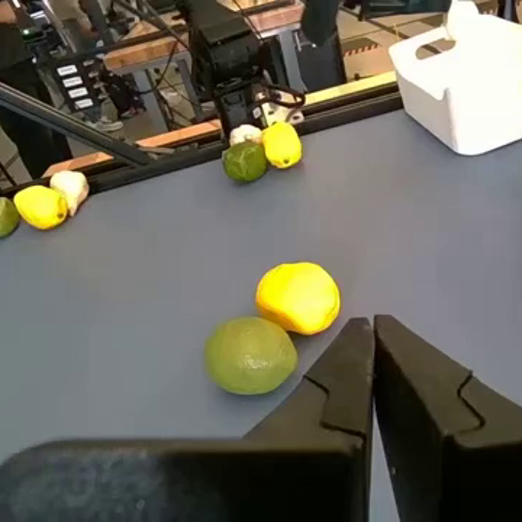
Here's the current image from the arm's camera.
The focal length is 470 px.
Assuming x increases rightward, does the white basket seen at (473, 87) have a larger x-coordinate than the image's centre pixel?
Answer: Yes
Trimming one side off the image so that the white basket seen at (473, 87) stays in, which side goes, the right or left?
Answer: Left
